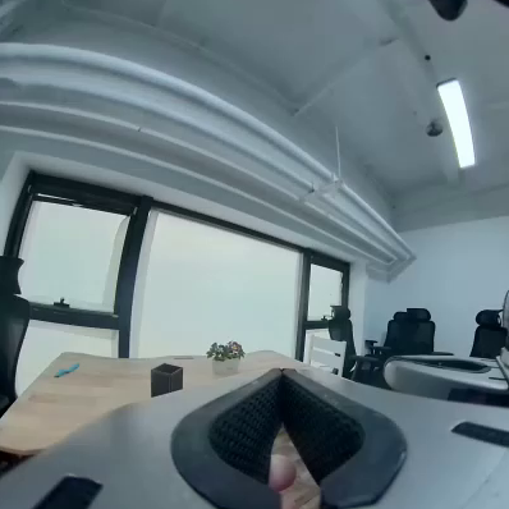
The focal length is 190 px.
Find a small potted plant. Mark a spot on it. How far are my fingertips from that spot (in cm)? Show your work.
Where the fingertips would meet: at (290, 366), depth ≈ 11.0 cm
Small potted plant: at (227, 356), depth ≈ 91.8 cm
Forward = object depth − fingertip depth = 91.8 − 11.0 = 80.8 cm
Right of the fingertips ≈ -26.5 cm
Down from the fingertips ≈ 34.5 cm
Total distance = √(forward² + right² + down²) = √(80.8² + (-26.5)² + 34.5²) = 91.8 cm
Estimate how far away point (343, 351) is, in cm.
146.0
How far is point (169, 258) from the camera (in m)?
1.357
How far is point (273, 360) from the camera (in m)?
1.233
